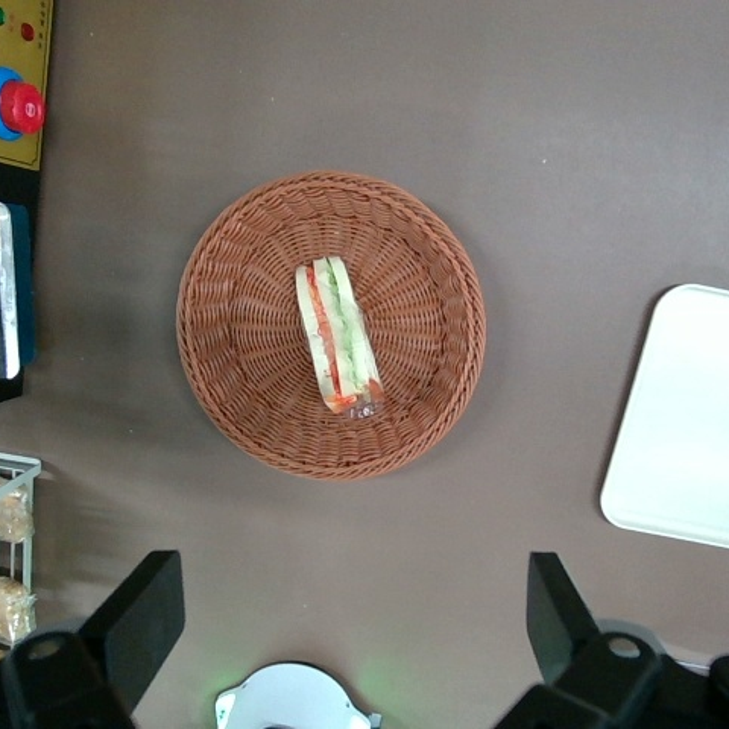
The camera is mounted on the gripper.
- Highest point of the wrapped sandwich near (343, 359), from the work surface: 13 cm
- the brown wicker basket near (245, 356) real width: 29 cm
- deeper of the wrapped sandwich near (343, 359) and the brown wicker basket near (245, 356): the brown wicker basket
